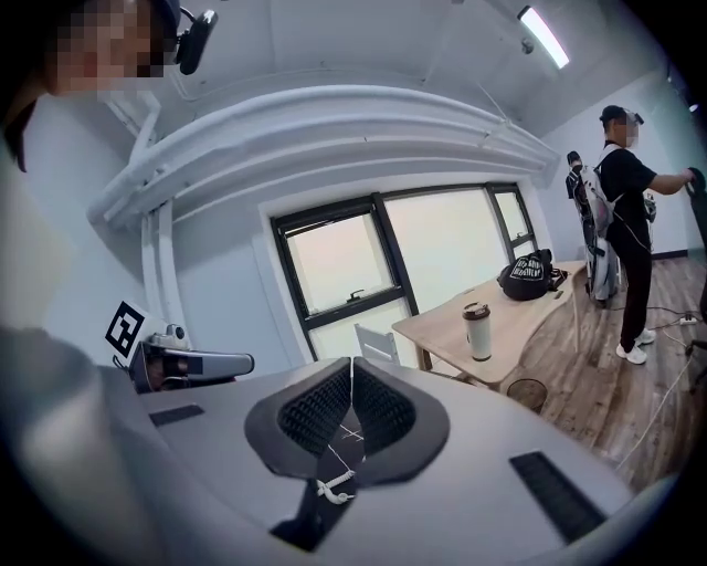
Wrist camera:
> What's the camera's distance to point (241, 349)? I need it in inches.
35.8 in
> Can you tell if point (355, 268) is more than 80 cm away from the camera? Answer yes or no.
Yes
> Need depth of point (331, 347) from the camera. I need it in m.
1.318 m
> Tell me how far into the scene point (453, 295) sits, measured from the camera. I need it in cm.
155.2 cm
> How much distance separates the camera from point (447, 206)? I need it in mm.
1650 mm
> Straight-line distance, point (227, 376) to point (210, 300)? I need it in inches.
44.1 in
